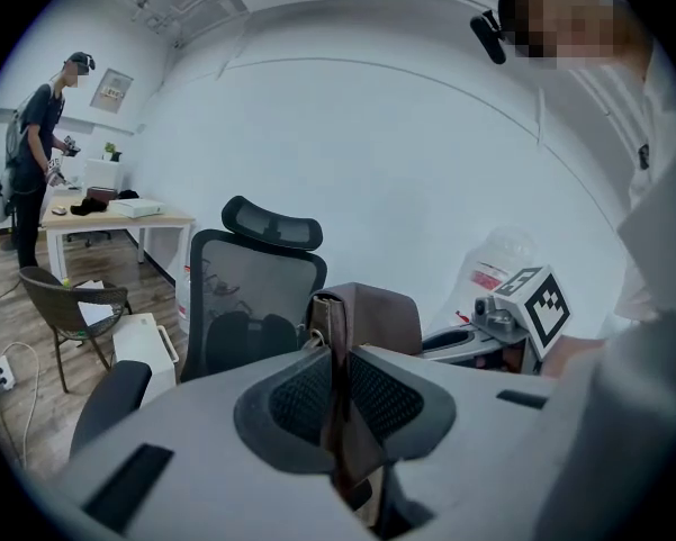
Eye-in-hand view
Which is farther out, pixel column 354, row 137 or the strap at column 338, row 350?
Answer: pixel column 354, row 137
Kindly provide the distance between the strap at column 338, row 350 and pixel column 348, row 350. [millimeters]
Answer: 7 mm
What distance separates pixel column 348, row 350 from the camera in millimeters?
Answer: 107 mm
Tell me the distance from the viewpoint to the chair at column 251, row 299. [millimeters]
Answer: 549 mm
